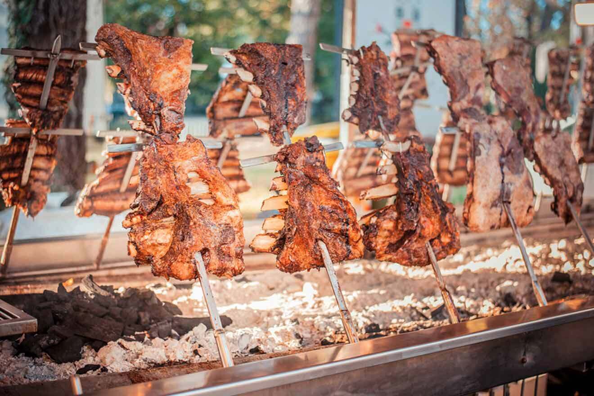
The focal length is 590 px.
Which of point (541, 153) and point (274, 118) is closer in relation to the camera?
point (274, 118)

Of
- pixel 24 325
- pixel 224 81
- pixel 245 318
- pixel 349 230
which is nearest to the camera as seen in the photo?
pixel 24 325

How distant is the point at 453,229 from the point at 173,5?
13.9 metres

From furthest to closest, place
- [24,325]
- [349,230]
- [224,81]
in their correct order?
[224,81] > [349,230] > [24,325]

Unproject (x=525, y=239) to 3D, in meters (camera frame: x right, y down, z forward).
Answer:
(2.32, 0.42, 5.98)

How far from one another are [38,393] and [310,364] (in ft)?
3.93

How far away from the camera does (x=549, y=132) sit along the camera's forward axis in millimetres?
4527

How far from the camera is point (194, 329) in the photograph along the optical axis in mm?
3506

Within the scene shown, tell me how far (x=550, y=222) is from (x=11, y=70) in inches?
237

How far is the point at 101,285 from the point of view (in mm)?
4133

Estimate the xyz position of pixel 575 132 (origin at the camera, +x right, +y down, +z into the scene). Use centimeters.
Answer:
(284, -66, 600)

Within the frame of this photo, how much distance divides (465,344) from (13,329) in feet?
6.71

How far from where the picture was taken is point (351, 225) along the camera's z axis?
317cm

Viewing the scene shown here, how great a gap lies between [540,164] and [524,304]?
3.36 feet

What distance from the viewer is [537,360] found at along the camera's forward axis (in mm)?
3160

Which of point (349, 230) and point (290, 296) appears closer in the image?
point (349, 230)

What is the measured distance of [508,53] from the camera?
229 inches

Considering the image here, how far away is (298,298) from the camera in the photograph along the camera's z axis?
14.1ft

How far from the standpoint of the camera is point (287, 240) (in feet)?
10.2

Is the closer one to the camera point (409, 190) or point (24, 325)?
point (24, 325)

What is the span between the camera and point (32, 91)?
391 cm

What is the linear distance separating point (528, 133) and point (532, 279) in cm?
126

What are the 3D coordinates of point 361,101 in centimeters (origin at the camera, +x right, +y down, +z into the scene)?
(44, -66, 402)
